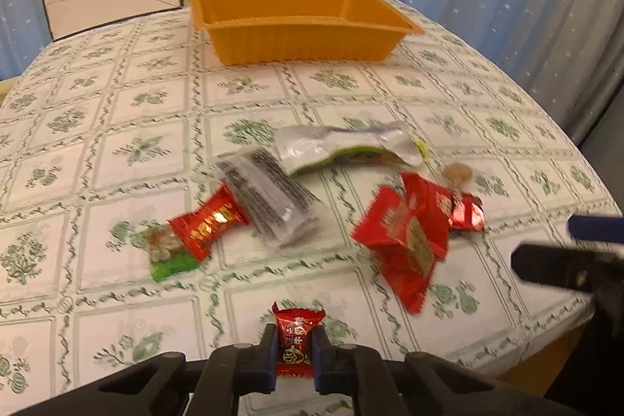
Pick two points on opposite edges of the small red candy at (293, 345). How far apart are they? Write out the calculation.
True size ≈ 3.3 cm
Edges: (289, 376), (299, 308)
Size in pixels = √((299 - 289)² + (376 - 308)²) = 69 px
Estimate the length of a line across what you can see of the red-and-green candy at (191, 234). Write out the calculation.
True size ≈ 3.2 cm
Edges: (180, 215), (205, 258)
Size in pixels = √((205 - 180)² + (258 - 215)²) = 50 px
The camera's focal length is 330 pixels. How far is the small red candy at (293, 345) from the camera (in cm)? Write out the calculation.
Distance = focal length × true size / size in pixels = 330 × 3.3 / 69 = 15.8 cm
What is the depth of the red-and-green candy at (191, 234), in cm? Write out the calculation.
Distance = focal length × true size / size in pixels = 330 × 3.2 / 50 = 21.1 cm
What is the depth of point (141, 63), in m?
0.330
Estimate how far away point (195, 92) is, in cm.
29.6
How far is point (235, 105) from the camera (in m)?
0.286
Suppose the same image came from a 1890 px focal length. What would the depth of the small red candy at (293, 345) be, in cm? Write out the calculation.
Distance = focal length × true size / size in pixels = 1890 × 3.3 / 69 = 90.4 cm
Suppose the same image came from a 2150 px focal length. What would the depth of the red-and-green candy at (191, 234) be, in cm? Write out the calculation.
Distance = focal length × true size / size in pixels = 2150 × 3.2 / 50 = 137.6 cm
